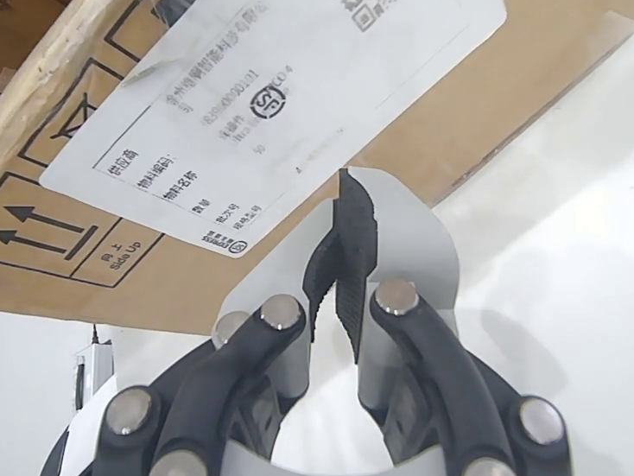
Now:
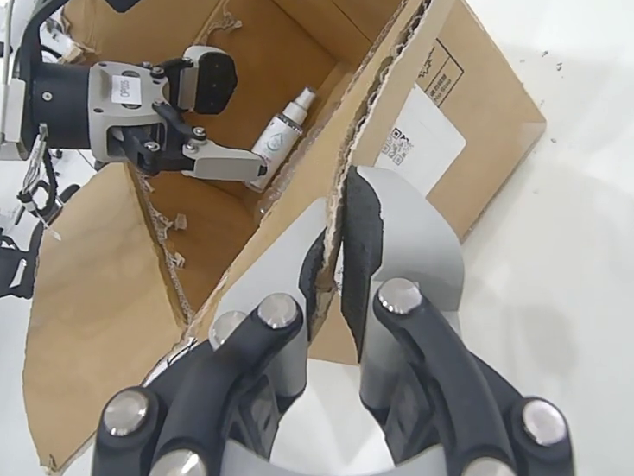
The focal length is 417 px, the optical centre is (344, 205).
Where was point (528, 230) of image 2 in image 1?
[615, 213]
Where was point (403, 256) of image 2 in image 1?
moved
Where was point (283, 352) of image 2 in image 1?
on the gripper
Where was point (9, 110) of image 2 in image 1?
out of view
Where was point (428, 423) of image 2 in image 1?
on the gripper
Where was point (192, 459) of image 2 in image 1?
on the gripper
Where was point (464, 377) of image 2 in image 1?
on the gripper
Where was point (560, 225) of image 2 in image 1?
out of view
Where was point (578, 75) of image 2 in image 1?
out of view
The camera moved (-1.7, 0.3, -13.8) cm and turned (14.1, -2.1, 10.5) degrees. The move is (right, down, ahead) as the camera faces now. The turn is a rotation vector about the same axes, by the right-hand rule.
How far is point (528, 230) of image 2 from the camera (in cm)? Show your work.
In image 1: (615, 213)
Lens distortion: too large to triangulate
Depth ≈ 28.2 cm
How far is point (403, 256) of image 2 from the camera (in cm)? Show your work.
In image 1: it moved, so can't triangulate
Depth ≈ 9.3 cm
